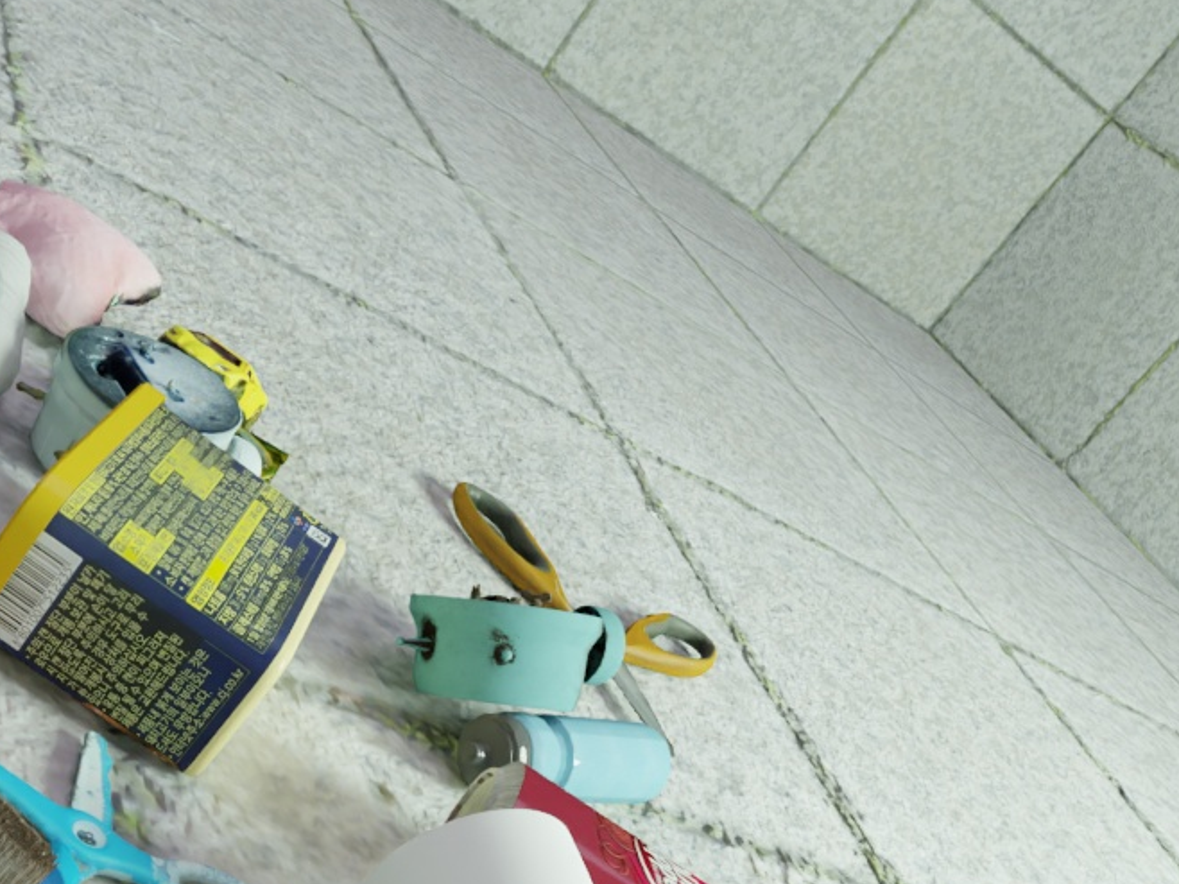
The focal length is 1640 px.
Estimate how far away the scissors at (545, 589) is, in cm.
94.3
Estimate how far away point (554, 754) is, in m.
0.732
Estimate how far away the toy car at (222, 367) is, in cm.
82.8
